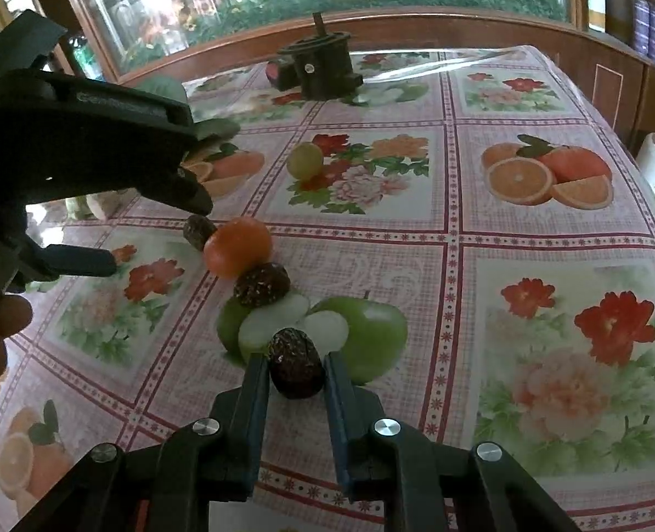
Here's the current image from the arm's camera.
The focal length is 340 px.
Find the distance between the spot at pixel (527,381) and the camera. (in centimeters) around 10.0 centimetres
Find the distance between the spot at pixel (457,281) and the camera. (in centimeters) around 13.7 centimetres
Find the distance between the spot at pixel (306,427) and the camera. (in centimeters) around 11.2 centimetres
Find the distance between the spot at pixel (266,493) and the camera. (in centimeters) around 9.7 centimetres
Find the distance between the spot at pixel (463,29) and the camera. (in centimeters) around 76.2 centimetres
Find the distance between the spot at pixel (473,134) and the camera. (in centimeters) around 20.5 centimetres
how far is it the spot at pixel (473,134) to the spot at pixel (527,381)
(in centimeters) around 17.0 centimetres
